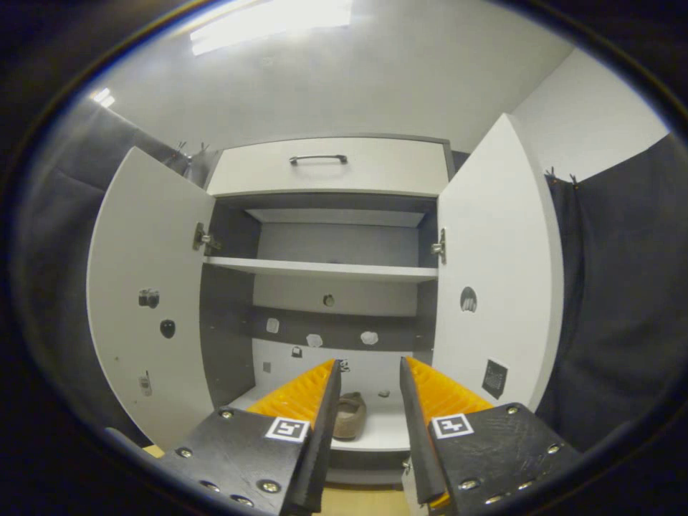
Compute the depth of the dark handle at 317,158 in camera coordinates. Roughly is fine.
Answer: 43 cm
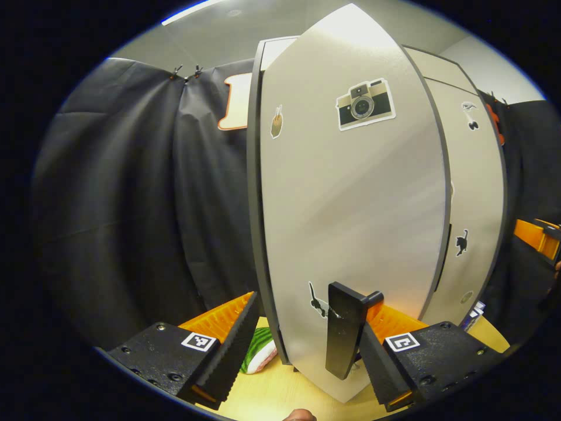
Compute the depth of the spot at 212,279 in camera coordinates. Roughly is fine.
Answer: 64 cm
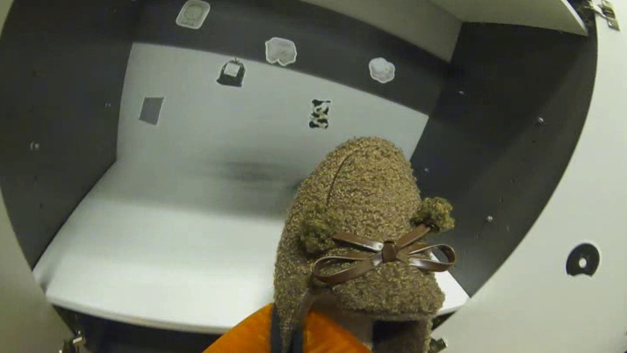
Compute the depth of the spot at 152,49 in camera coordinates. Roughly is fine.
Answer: 29 cm
